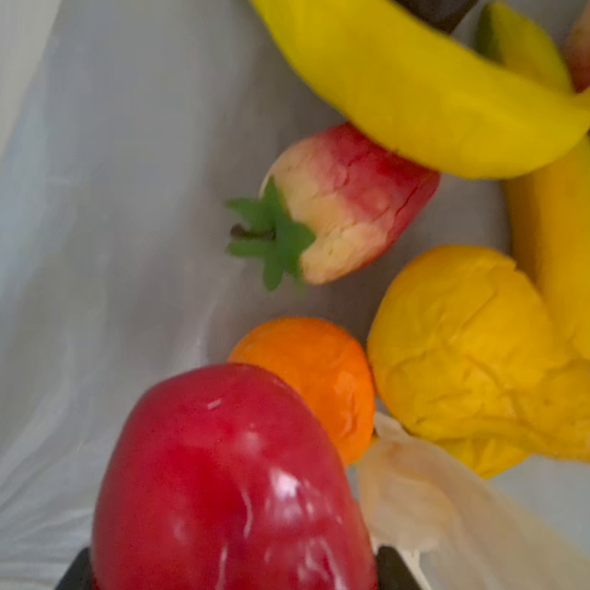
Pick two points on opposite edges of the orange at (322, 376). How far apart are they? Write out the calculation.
True span ≈ 5.3 cm
Edge pixels: (263, 323), (374, 423)
Span in pixels = √((374 − 263)² + (423 − 323)²) = 149 px
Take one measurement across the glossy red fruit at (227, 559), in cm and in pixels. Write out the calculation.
True span ≈ 4.4 cm
Edge pixels: (93, 565), (373, 553)
Span in pixels = √((373 − 93)² + (565 − 553)²) = 280 px
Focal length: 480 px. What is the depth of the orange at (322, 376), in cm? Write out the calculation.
Distance = focal length × true span ÷ span in pixels = 480 × 5.3 ÷ 149 = 17.1 cm
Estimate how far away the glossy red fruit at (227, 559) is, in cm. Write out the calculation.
Distance = focal length × true span ÷ span in pixels = 480 × 4.4 ÷ 280 = 7.5 cm
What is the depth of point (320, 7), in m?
0.150
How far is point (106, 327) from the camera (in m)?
0.206
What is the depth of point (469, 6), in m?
0.166
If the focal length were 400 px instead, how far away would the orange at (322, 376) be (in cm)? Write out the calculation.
Distance = focal length × true span ÷ span in pixels = 400 × 5.3 ÷ 149 = 14.2 cm
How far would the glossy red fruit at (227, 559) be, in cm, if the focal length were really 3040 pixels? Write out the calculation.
Distance = focal length × true span ÷ span in pixels = 3040 × 4.4 ÷ 280 = 47.8 cm
